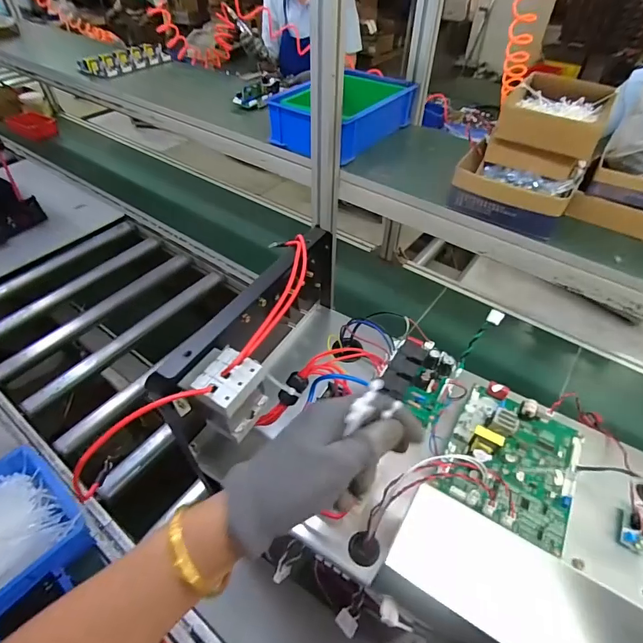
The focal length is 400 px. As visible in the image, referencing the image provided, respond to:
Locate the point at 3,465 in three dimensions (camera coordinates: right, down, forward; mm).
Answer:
(-535, 242, 671)

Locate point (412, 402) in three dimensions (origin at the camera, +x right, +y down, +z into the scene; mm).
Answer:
(108, 95, 472)

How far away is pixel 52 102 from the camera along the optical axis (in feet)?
6.950

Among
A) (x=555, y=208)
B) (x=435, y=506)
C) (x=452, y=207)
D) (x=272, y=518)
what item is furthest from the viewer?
(x=452, y=207)

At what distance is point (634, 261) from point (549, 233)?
0.156 meters

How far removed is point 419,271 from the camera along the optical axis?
1.198 metres

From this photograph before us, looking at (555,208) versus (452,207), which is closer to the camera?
(555,208)

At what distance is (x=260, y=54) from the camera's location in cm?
165.1

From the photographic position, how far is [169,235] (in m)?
1.346

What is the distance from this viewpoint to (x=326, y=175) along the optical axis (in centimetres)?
75.2

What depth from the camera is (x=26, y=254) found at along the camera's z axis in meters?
1.318

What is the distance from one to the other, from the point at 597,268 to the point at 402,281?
0.631 m

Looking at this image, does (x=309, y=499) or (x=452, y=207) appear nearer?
(x=309, y=499)

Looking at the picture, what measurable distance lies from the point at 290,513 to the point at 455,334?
0.958 m

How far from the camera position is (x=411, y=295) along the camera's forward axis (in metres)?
1.164

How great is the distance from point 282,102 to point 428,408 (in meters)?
0.676

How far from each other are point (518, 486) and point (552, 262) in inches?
14.52

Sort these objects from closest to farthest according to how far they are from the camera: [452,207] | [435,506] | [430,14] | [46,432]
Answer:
1. [435,506]
2. [452,207]
3. [430,14]
4. [46,432]

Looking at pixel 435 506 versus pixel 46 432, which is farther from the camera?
pixel 46 432

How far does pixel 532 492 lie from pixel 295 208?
3.801 feet

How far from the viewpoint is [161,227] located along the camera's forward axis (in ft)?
4.507

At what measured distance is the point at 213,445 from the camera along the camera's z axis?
1.573ft

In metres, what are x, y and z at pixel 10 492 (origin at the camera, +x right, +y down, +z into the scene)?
(-0.511, 0.280, 0.656)
